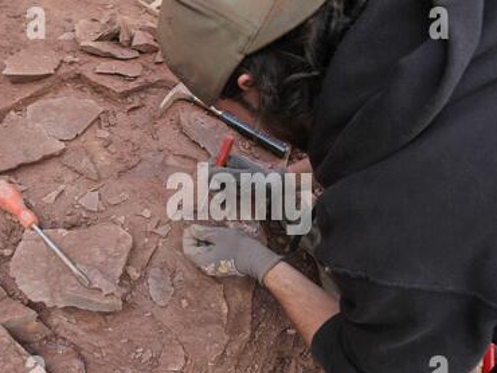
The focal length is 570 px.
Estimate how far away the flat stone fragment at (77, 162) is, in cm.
232.4
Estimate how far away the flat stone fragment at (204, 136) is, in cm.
265.6
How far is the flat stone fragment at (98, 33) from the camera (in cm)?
284.0
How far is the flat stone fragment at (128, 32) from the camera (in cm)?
289.8
